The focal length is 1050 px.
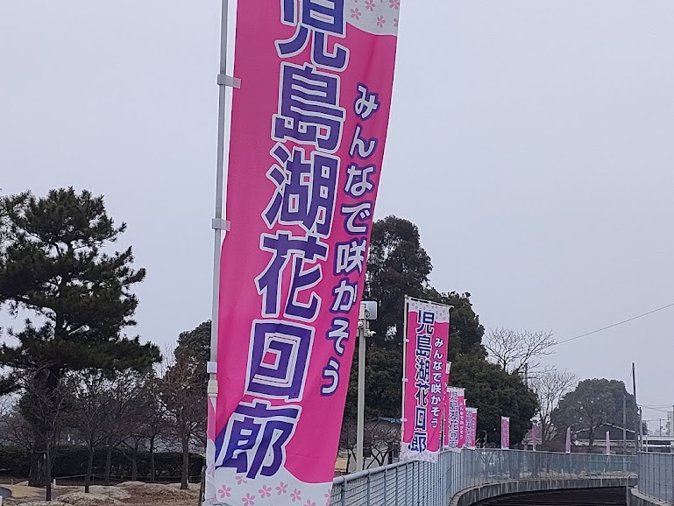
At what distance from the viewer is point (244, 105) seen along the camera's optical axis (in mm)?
4593

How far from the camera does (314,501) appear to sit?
4435 mm

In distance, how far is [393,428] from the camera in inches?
2183

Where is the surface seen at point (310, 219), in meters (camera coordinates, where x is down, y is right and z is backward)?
(-0.15, -0.12, -4.68)

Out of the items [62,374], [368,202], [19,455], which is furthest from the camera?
[19,455]

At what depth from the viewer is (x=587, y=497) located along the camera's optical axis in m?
43.2

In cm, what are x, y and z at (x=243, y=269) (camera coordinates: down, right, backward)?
(7, -40, -441)

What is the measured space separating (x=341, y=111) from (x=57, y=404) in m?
35.3

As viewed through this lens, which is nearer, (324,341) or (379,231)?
(324,341)

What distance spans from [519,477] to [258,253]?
43279 mm

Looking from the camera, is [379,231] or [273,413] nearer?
[273,413]

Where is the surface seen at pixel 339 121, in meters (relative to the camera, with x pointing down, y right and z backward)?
(-0.62, 0.01, -4.90)

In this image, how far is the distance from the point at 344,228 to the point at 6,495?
35922 millimetres

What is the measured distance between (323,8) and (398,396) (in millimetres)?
49693

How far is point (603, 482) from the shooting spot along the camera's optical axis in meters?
54.6

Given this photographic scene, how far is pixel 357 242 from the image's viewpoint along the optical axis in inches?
196

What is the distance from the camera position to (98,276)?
4073 cm

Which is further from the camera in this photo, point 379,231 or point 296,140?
point 379,231

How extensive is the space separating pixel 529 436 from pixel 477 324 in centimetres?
1129

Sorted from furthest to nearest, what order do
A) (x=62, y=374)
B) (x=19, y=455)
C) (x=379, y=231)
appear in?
(x=379, y=231), (x=19, y=455), (x=62, y=374)

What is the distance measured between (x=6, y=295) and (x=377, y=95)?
37.0 metres

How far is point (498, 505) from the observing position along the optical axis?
35942mm

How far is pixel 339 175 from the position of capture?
16.0 feet
